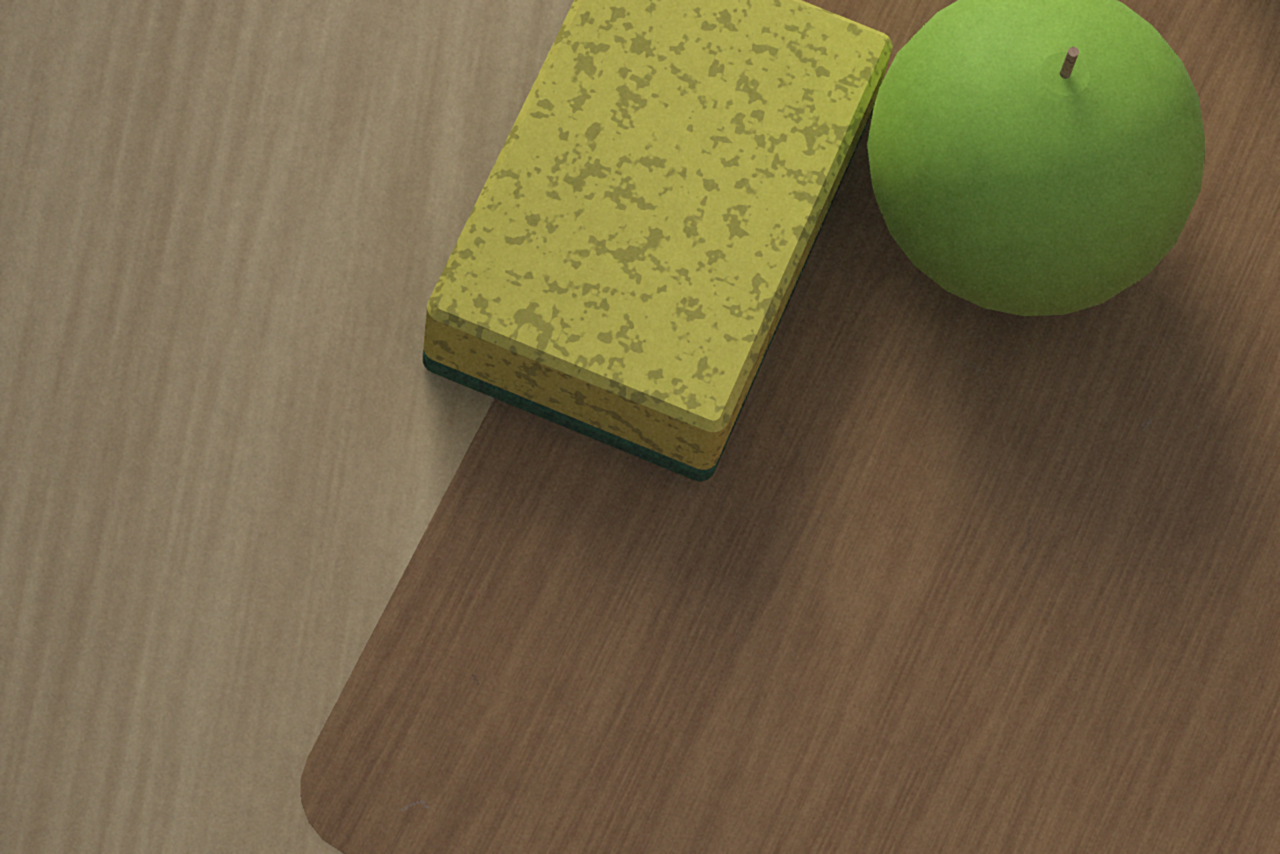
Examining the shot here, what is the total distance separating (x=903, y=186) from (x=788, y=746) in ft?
0.425

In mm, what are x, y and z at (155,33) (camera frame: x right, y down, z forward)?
(-116, -95, 940)

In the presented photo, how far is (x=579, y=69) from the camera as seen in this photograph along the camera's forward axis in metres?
0.910

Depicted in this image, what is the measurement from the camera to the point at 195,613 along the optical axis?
88.1 cm

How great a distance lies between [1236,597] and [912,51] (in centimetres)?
14.7

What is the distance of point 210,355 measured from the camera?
0.907 meters

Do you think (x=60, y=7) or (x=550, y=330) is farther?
(x=60, y=7)

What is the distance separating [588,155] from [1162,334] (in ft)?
0.477

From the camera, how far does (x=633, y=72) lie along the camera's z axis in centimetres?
91.1

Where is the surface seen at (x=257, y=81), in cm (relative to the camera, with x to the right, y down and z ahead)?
(-9.2, -8.3, 93.7)

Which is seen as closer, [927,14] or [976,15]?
[976,15]

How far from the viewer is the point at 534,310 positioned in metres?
0.884

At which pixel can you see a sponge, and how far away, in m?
[655,217], 0.896 m

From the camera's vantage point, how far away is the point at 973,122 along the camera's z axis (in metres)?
0.874

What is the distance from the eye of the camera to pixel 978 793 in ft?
2.888

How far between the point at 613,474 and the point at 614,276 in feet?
0.156

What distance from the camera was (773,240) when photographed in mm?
897
